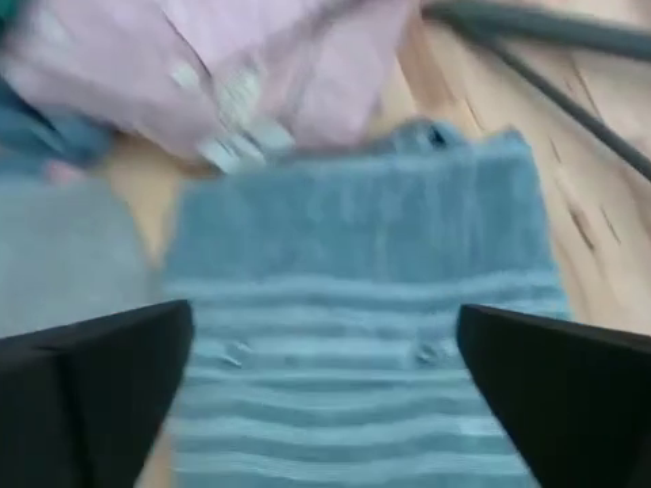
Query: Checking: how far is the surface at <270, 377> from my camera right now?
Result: Close to 9.1 inches.
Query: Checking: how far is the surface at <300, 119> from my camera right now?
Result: Close to 9.9 inches.
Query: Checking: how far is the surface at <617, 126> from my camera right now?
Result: Close to 13.5 inches.
